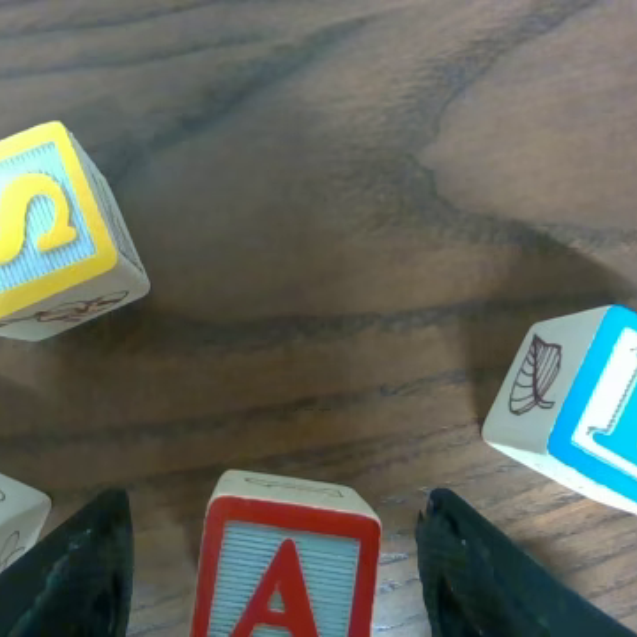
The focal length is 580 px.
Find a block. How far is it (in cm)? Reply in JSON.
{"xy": [623, 407], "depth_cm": 9.8}
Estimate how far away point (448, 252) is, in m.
0.133
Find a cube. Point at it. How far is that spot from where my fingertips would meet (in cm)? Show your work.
Where the fingertips would meet: at (265, 522), depth ≈ 9.5 cm
Cube: at (292, 529), depth ≈ 9.4 cm
Ahead = object depth - fingertip depth = 9.4 - 9.5 = -0.1 cm
Right of the fingertips ≈ 0.4 cm
Down from the fingertips ≈ 0.1 cm
Distance = √(ahead² + right² + down²) = √((-0.1)² + 0.4² + 0.1²) = 0.4 cm
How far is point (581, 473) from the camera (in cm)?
9.7
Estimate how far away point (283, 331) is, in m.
0.129
